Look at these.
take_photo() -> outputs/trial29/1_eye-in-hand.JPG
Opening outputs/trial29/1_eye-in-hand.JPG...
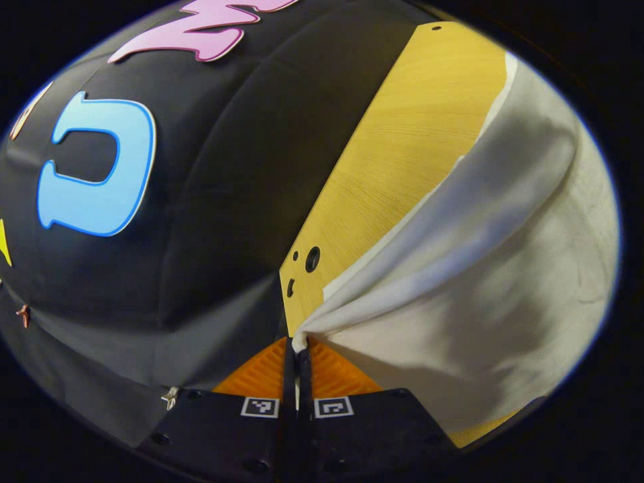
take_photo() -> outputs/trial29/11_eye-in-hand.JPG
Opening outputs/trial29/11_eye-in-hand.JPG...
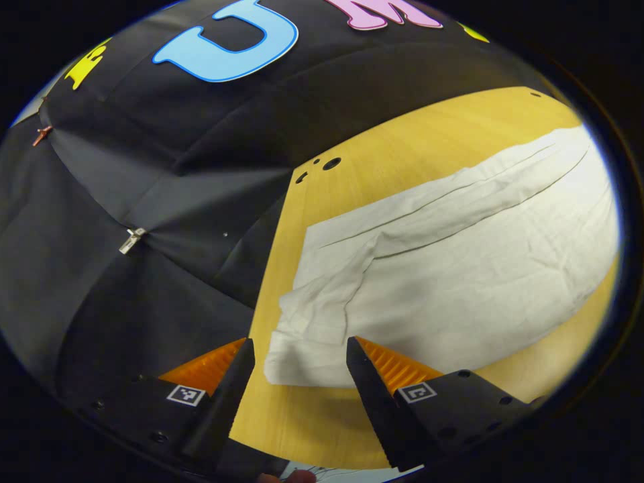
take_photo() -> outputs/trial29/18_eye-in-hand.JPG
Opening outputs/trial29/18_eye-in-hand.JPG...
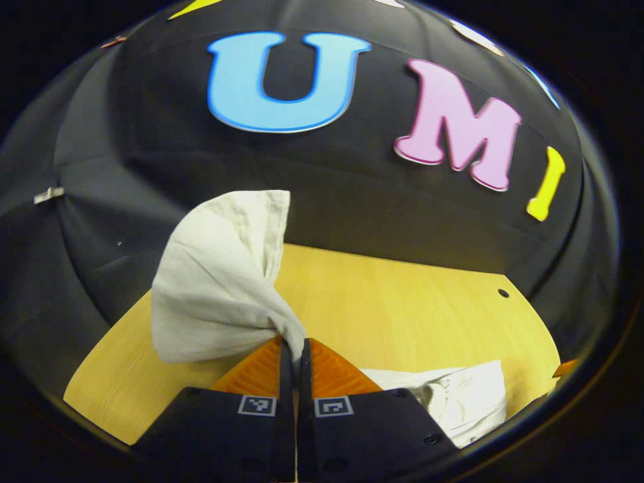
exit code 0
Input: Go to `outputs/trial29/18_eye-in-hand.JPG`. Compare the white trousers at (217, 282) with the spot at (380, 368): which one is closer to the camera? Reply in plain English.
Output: Measured from the camera, the closer of the white trousers at (217, 282) and the spot at (380, 368) is the white trousers at (217, 282).
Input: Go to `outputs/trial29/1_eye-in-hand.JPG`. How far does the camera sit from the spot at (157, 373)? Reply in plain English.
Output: The range from the camera to the spot at (157, 373) is 362 mm.
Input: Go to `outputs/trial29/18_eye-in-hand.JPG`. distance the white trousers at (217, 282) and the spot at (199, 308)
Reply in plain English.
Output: Measured in 3D, the distance from the white trousers at (217, 282) to the spot at (199, 308) is 27 mm.
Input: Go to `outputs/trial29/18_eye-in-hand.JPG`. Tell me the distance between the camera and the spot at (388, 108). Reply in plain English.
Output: The spot at (388, 108) appears at a camera distance of 336 mm.
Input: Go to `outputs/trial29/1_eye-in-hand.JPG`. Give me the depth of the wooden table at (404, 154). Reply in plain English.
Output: The range from the camera to the wooden table at (404, 154) is 273 mm.
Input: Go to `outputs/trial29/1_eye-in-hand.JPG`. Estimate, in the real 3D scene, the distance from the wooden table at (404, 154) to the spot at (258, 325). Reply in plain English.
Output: Going straight from the wooden table at (404, 154) to the spot at (258, 325) covers 587 mm.
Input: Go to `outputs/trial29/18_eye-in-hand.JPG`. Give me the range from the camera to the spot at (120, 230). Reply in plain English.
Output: The distance from the camera to the spot at (120, 230) is 388 mm.
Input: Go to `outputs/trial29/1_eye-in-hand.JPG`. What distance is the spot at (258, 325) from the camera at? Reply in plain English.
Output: The spot at (258, 325) lies at roughly 557 mm from the camera.
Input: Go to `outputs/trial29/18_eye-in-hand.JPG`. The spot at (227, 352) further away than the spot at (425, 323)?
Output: no
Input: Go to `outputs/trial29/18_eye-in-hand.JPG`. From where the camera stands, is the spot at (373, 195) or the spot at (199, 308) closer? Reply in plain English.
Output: Between the spot at (373, 195) and the spot at (199, 308), the lens is nearest to the spot at (199, 308).
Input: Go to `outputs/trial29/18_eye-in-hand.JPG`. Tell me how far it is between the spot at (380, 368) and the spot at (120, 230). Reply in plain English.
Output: A string stretched from the spot at (380, 368) to the spot at (120, 230) would measure 700 mm.
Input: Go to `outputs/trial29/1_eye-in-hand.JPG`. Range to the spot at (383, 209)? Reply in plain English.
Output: The spot at (383, 209) is at a depth of 290 mm.
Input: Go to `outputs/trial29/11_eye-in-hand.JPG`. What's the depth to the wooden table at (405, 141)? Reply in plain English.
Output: The scene depth at the wooden table at (405, 141) is 359 mm.
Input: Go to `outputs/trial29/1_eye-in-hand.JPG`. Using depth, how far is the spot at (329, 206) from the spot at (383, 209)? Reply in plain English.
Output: The distance from the spot at (329, 206) to the spot at (383, 209) is 172 mm.
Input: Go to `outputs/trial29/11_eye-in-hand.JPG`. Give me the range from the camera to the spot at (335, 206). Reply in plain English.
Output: The spot at (335, 206) sits 345 mm from the camera.
